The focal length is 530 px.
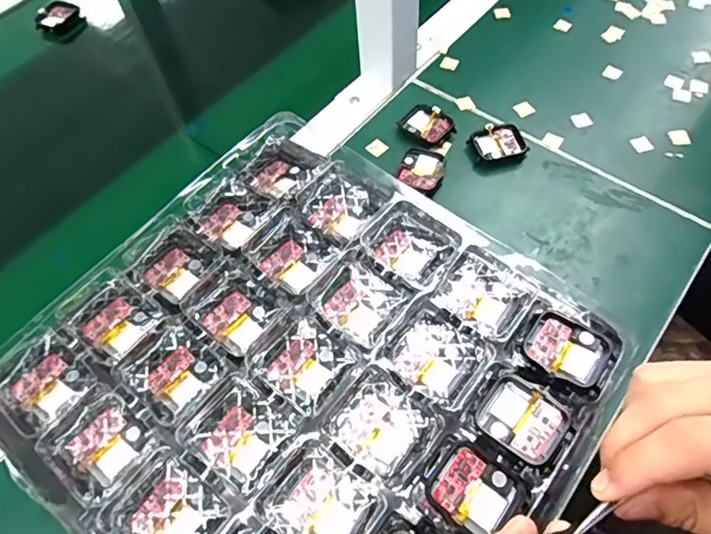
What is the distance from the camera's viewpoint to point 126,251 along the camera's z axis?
33.9cm

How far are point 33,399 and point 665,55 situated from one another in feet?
1.968

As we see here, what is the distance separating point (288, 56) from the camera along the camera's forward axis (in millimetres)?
889

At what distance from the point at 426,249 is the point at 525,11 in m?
0.365

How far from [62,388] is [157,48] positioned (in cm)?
62.2

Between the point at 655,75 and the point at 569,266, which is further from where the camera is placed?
the point at 655,75

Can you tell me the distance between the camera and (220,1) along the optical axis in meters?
1.315

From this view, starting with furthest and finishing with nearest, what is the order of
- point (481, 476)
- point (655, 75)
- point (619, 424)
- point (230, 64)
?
point (230, 64), point (655, 75), point (481, 476), point (619, 424)

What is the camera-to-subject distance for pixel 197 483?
0.273m

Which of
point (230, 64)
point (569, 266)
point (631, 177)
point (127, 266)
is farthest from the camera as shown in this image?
point (230, 64)

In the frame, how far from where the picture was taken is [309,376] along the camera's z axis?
29.9 centimetres

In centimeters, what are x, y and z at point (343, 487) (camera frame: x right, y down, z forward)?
(-0.6, 11.2, 27.1)

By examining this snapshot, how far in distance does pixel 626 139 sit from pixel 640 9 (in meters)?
0.192

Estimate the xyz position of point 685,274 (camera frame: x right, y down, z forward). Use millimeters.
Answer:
(249, 6, 393)

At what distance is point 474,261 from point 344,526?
0.553 feet

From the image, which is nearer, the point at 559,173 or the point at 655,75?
the point at 559,173

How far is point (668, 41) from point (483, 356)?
0.425m

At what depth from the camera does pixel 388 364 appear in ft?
0.975

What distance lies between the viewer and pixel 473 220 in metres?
0.428

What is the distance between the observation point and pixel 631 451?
211 millimetres

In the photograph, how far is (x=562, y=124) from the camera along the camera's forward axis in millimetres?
477

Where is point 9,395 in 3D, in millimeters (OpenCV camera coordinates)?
(-195, 73, 308)

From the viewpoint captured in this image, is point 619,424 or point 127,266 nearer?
point 619,424
